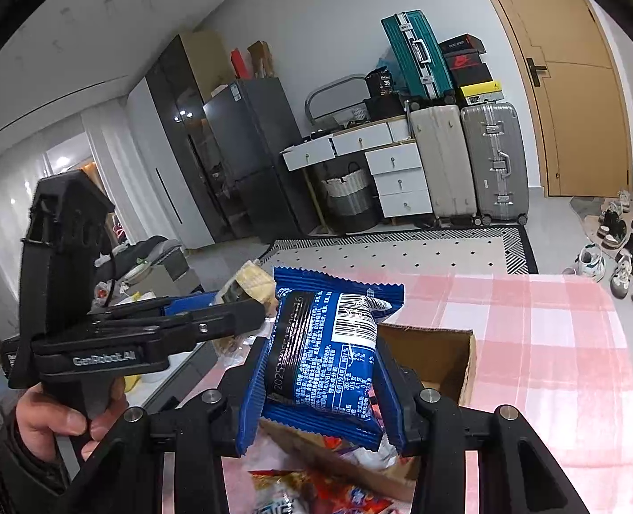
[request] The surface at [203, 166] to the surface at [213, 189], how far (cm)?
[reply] 26.7
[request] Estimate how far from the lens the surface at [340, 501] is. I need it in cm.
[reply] 16.8
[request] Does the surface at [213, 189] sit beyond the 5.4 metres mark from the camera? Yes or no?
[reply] No
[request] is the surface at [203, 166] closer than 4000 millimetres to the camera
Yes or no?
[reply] Yes
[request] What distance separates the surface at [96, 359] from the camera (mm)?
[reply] 89
